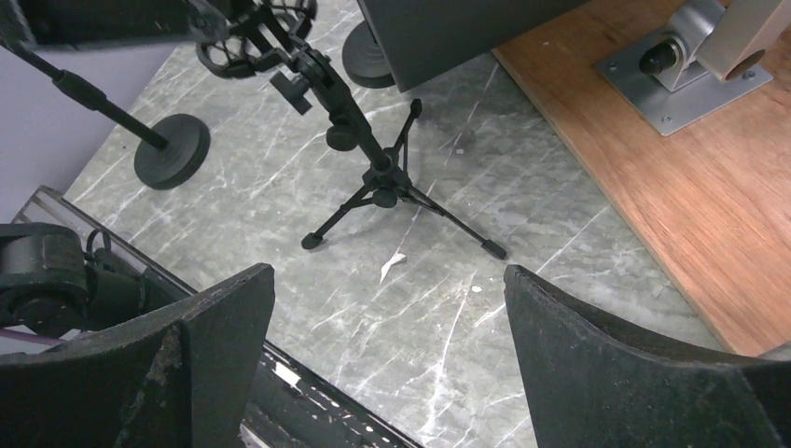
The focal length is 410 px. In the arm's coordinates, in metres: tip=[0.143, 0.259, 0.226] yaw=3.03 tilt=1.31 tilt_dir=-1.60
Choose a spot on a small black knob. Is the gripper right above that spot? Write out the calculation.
Small black knob: at (660, 58)
Going straight down, the gripper lands at: (479, 346)
Error right in the image: about 0.173 m
Error up in the image: about 0.211 m
Image right, in the arm's axes = (cos(yaw), sin(yaw)) = (cos(3.03), sin(3.03)) = (-0.994, 0.111)
Image up, in the arm's axes = (-sin(yaw), cos(yaw)) = (-0.111, -0.994)
Move = error right * image right + error up * image up = 0.173 * (-0.994, 0.111) + 0.211 * (-0.111, -0.994) = (-0.195, -0.191) m
Goal = tip + move = (0.143, 0.259) + (-0.195, -0.191) = (-0.052, 0.068) m
Distance to move = sqrt((-0.195)^2 + (-0.191)^2) = 0.273 m
Lined up (within 0.02 m)? 0.273 >= 0.02, so no
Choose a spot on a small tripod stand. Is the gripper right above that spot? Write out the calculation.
Small tripod stand: at (388, 186)
Going straight down, the gripper lands at: (479, 346)
Error right in the image: about -0.060 m
Error up in the image: about 0.130 m
Image right, in the arm's axes = (cos(yaw), sin(yaw)) = (cos(3.03), sin(3.03)) = (-0.994, 0.111)
Image up, in the arm's axes = (-sin(yaw), cos(yaw)) = (-0.111, -0.994)
Move = error right * image right + error up * image up = -0.060 * (-0.994, 0.111) + 0.130 * (-0.111, -0.994) = (0.045, -0.136) m
Goal = tip + move = (0.143, 0.259) + (0.045, -0.136) = (0.188, 0.123) m
Distance to move = sqrt(0.045^2 + (-0.136)^2) = 0.143 m
Lined up (within 0.02 m)? 0.143 >= 0.02, so no
